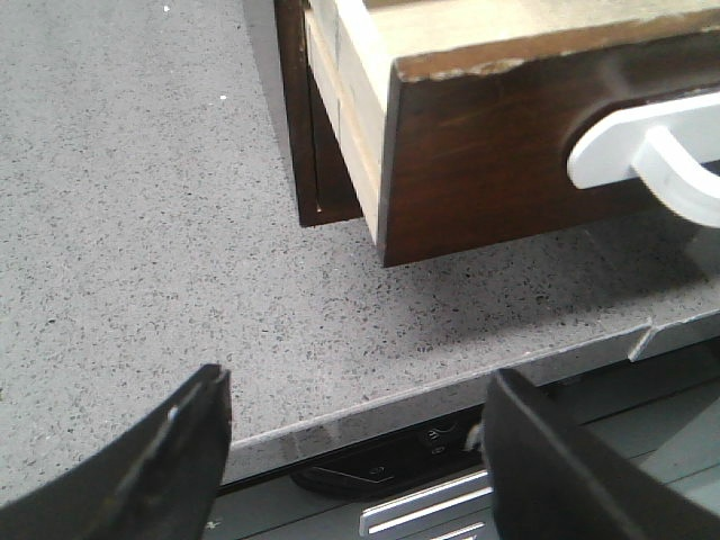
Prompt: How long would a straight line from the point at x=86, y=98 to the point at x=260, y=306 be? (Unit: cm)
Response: 24.4 cm

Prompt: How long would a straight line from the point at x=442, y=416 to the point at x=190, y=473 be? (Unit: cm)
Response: 24.8 cm

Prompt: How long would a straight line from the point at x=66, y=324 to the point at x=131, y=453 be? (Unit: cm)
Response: 26.2 cm

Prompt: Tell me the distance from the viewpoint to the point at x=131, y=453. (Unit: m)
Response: 0.077 m

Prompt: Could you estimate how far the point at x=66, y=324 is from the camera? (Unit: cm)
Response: 30.5 cm

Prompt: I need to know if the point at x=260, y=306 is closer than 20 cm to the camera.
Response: no

